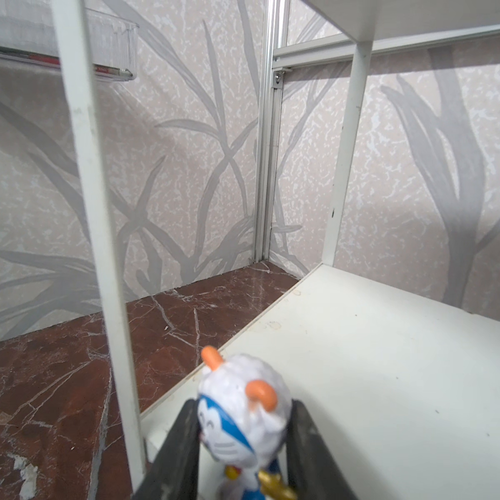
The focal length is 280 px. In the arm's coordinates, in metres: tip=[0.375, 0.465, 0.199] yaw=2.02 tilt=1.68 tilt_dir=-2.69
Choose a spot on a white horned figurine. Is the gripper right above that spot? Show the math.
White horned figurine: pixel (242, 411)
Spot straight below the gripper: (236, 412)
Error right in the image ~ 0.001 m
Error up in the image ~ -0.014 m
Image right, in the arm's axes = (cos(yaw), sin(yaw)) = (cos(2.02), sin(2.02)) = (-0.434, 0.901)
Image up, in the arm's axes = (-sin(yaw), cos(yaw)) = (-0.901, -0.434)
Move = error right * image right + error up * image up = 0.001 * (-0.434, 0.901) + (-0.014) * (-0.901, -0.434) = (0.012, 0.007) m
New position = tip + move = (0.375, 0.465) + (0.012, 0.007) = (0.387, 0.472) m
Distance to move = sqrt(0.012**2 + 0.007**2) = 0.014 m
Lined up (within 0.02 m)? 0.014 < 0.02, so yes
